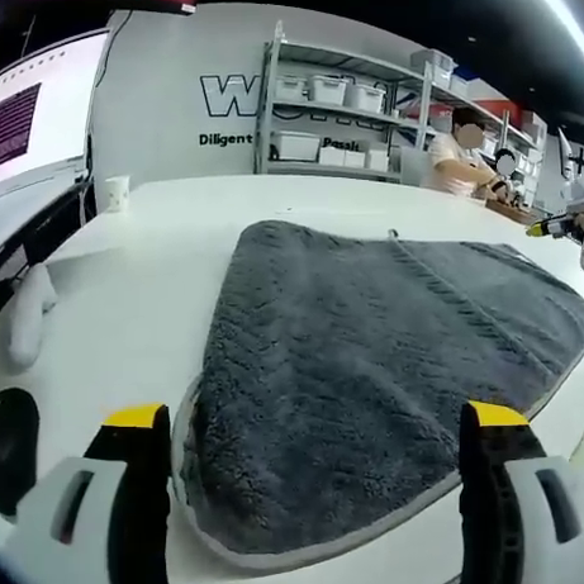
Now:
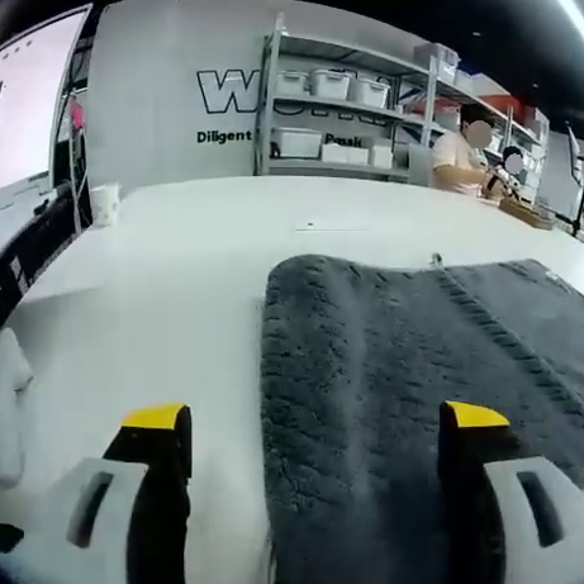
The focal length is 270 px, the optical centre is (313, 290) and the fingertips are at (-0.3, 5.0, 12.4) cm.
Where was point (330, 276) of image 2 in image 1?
[284, 235]
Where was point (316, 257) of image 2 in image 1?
[276, 221]
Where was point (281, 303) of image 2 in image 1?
[237, 255]
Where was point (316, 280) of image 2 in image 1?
[271, 235]
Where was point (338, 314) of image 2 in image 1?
[286, 265]
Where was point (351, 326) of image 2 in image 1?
[296, 275]
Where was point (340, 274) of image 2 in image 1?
[293, 234]
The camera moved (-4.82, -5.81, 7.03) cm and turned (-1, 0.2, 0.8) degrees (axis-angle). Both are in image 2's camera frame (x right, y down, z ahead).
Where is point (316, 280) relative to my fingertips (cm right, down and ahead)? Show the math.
Match in image 1: (271, 235)
Lens distortion: small
Without the rotation = (271, 235) rotated by (1, -0.2, -0.8) degrees = (269, 231)
Shift in y = 231 - 280 = -49 px
Pixels from centre = 231 - 290 = -59 px
Depth = (focal length * move down - pixels from centre * move ahead) / shift = (270 * (-5.81) - (-59) * 7.03) / (-49) = (-1568.7 - (-414.77)) / (-49) = -1153.93 / (-49) = 23.5 cm
Right of the camera = (x - centre x) * depth / focal length = (316 - 313) * 23.5 / 270 = 0.3 cm
Down from the camera = (y - centre y) * depth / focal length = (280 - 290) * 23.5 / 270 = -0.9 cm
From the fingertips = (right, down, depth) - fingertips = (0.3, -0.9, 23.5) - (-0.3, 5.0, 12.4) = (0.6, -5.9, 11.1) cm
If I closed now, would that point be between the fingertips? no
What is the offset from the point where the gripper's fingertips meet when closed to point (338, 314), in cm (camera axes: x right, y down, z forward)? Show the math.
Match in image 1: (286, 265)
Lens distortion: small
Without the rotation = (286, 265) rotated by (1, -0.2, -0.8) degrees = (285, 261)
Shift in x = 285 - 338 = -53 px
Pixels from centre = 285 - 313 = -28 px
Depth = (focal length * move right - pixels from centre * move ahead) / shift = (270 * (-4.82) - (-28) * 7.03) / (-53) = (-1301.4 - (-196.84)) / (-53) = -1104.56 / (-53) = 20.8 cm
Right of the camera = (x - centre x) * depth / focal length = (338 - 313) * 20.8 / 270 = 1.9 cm
Down from the camera = (y - centre y) * depth / focal length = (314 - 290) * 20.8 / 270 = 1.8 cm
From the fingertips = (right, down, depth) - fingertips = (1.9, 1.8, 20.8) - (-0.3, 5.0, 12.4) = (2.2, -3.2, 8.4) cm
If I closed now, would that point be between the fingertips? no
